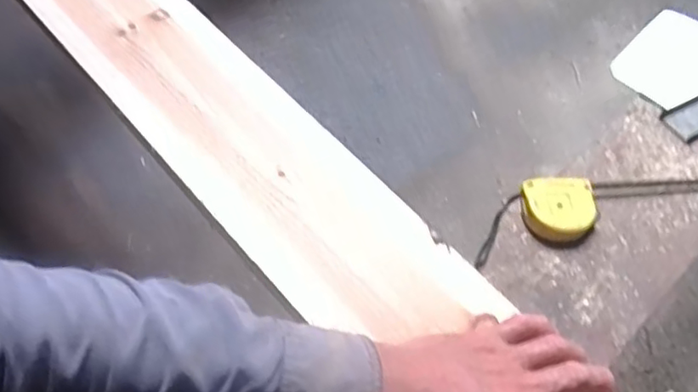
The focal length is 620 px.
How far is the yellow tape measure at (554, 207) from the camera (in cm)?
53.3
